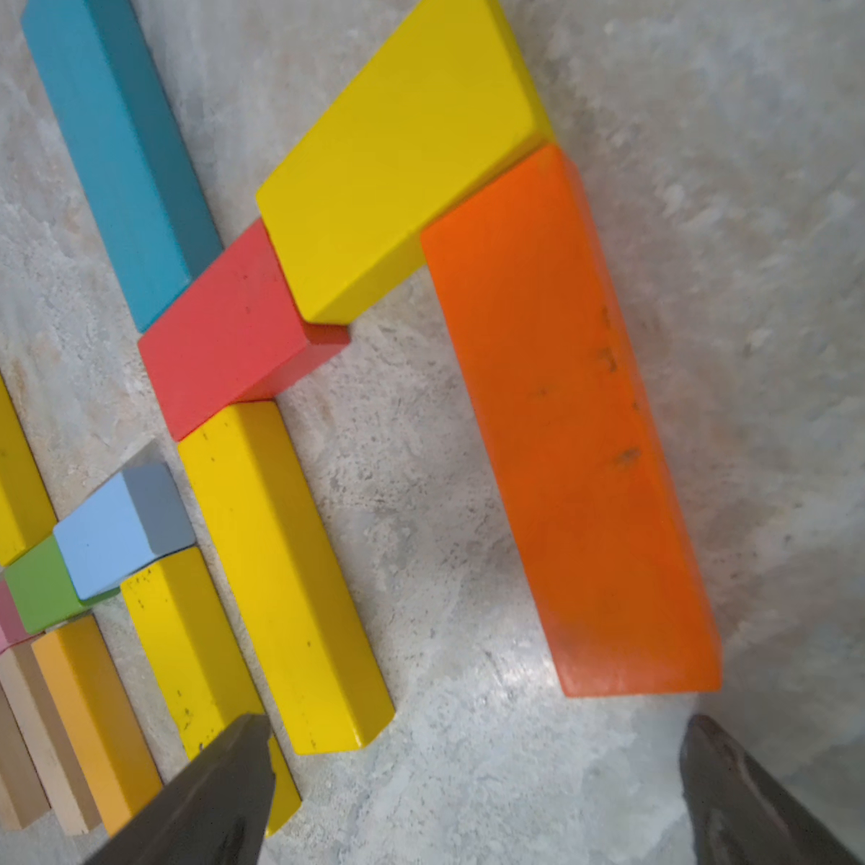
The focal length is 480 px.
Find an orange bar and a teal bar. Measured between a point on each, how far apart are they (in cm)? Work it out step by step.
Orange bar: pixel (570, 419), depth ≈ 8.4 cm
Teal bar: pixel (122, 150), depth ≈ 12.9 cm
Offset across the image ≈ 13.0 cm
Depth offset = 12.9 - 8.4 = 4.5 cm
Straight-line distance = √(offset across the image² + depth offset²) = √(13.0² + 4.5²) = 13.8 cm
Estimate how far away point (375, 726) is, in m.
0.131
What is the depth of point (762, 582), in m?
0.089
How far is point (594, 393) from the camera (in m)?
0.082
